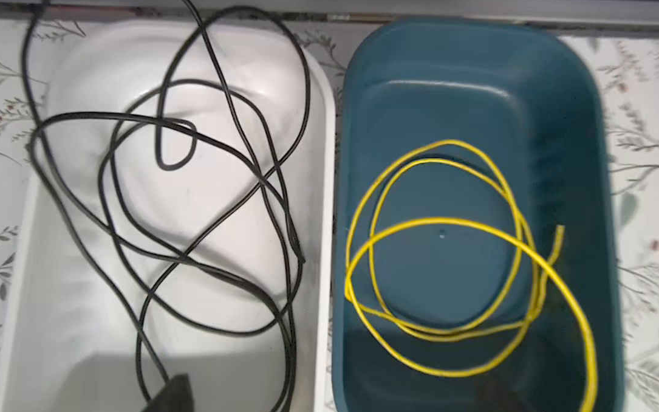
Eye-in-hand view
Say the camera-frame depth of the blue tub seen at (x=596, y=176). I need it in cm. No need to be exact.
25 cm.
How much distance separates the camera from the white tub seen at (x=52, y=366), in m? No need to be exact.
0.25 m.
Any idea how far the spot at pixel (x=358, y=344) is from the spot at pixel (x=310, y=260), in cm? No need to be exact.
6 cm.
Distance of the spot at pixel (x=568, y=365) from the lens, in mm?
265 mm.
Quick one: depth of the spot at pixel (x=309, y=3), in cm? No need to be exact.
32 cm.
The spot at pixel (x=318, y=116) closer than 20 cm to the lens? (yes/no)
No.
